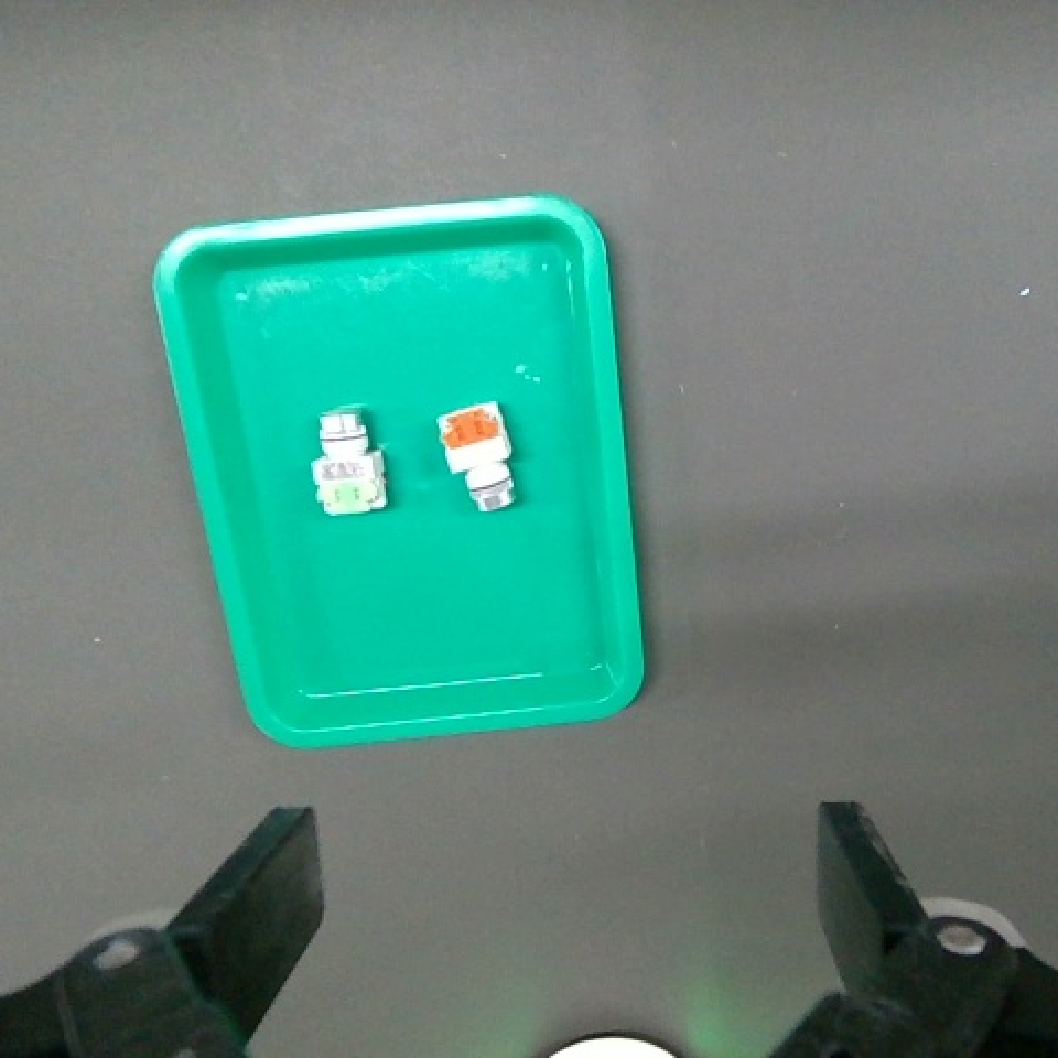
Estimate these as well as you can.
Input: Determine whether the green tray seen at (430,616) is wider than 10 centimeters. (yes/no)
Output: Yes.
